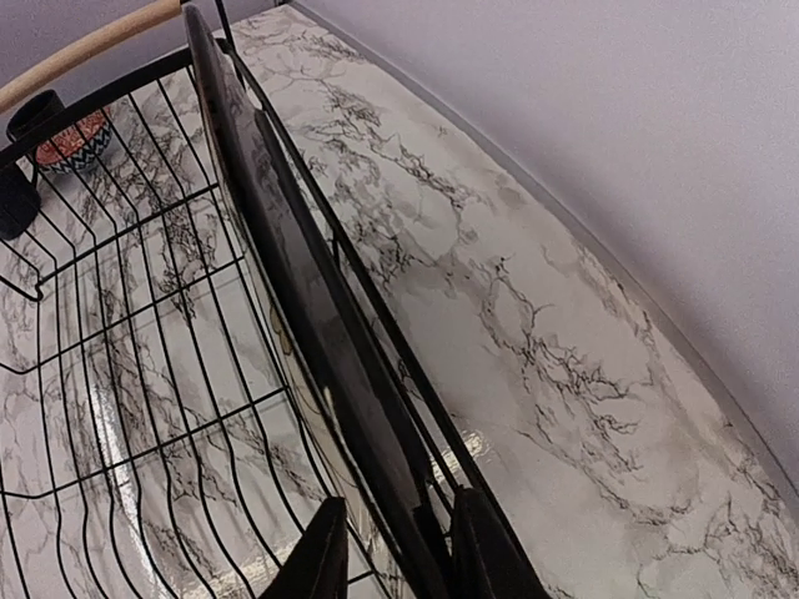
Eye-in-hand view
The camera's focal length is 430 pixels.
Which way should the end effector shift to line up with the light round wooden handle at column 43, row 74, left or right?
Left.
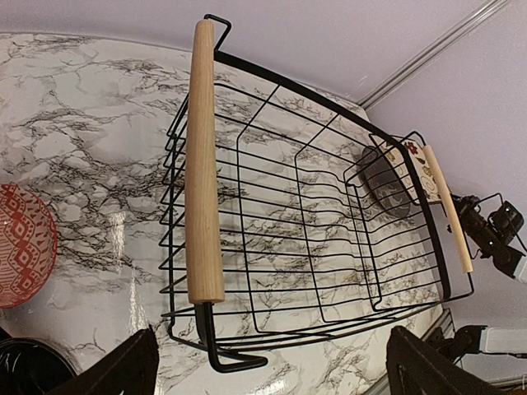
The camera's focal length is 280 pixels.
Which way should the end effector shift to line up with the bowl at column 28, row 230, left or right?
Left.
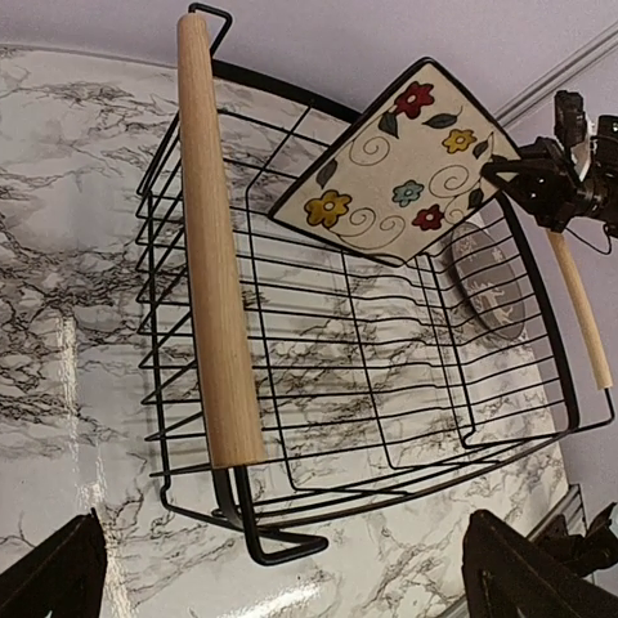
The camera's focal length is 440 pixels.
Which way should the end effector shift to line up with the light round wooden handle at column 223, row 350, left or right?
Left.
